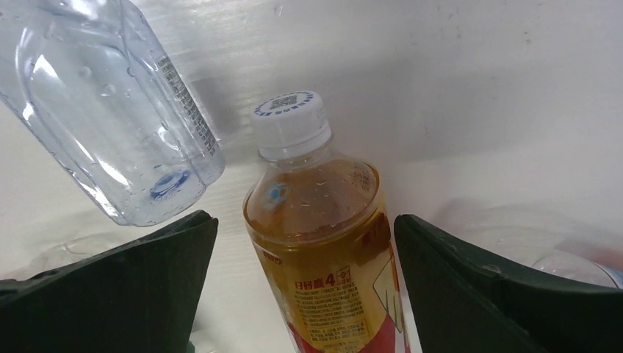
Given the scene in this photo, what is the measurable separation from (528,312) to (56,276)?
0.312ft

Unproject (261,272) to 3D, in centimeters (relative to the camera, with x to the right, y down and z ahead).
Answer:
(-3.3, 6.8, 22.0)

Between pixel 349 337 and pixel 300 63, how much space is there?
126 mm

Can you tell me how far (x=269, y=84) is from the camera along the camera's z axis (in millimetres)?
154

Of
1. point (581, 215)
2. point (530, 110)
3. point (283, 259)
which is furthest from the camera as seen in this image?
point (581, 215)

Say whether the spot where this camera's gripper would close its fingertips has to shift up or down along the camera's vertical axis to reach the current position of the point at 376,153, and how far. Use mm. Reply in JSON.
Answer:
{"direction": "up", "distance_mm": 30}

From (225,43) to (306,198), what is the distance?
0.08 m

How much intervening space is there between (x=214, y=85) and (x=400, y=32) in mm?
91

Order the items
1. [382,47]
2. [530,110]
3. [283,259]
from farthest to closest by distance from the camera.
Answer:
1. [530,110]
2. [382,47]
3. [283,259]

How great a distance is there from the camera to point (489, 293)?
7.0cm

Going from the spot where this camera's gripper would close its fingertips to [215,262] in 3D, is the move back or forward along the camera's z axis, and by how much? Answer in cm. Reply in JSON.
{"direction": "forward", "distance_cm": 6.4}

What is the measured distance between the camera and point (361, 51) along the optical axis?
0.15m

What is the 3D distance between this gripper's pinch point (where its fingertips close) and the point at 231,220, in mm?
66

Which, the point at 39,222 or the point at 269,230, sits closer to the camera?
the point at 269,230

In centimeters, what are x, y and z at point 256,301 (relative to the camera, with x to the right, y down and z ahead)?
(-4.0, 9.4, 23.6)

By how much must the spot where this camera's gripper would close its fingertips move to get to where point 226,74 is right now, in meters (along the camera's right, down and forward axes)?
(-0.037, -0.066, 0.001)

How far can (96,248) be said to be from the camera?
201 millimetres

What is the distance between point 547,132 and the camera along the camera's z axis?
0.18 metres

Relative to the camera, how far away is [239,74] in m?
0.15

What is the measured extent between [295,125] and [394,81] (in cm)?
6.5

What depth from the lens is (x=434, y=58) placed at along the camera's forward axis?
153 millimetres

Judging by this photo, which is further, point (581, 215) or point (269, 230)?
point (581, 215)

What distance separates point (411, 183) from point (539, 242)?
0.381 ft

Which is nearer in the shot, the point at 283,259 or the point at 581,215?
the point at 283,259

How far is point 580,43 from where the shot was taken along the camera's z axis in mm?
153

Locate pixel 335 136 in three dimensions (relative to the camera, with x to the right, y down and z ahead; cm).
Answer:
(1.4, -2.1, 17.1)

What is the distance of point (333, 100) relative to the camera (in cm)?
16.0
